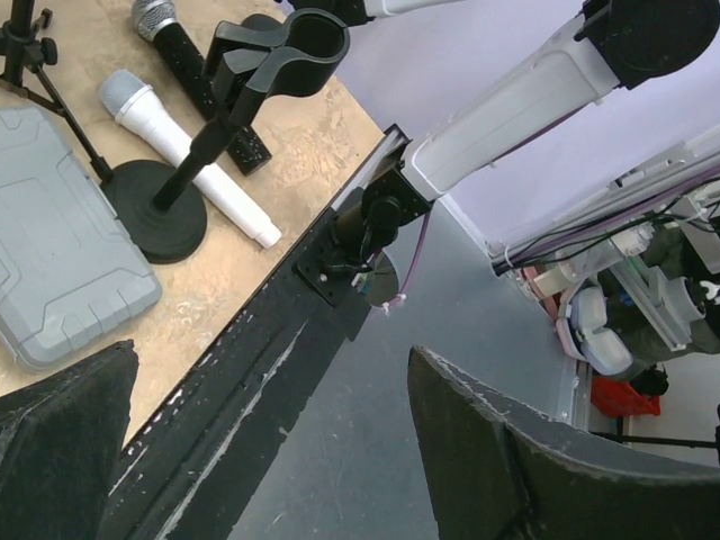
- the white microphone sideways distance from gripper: left: 15.1 centimeters
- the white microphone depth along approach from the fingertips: 34.9 centimeters
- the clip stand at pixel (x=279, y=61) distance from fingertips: 21.4 centimeters
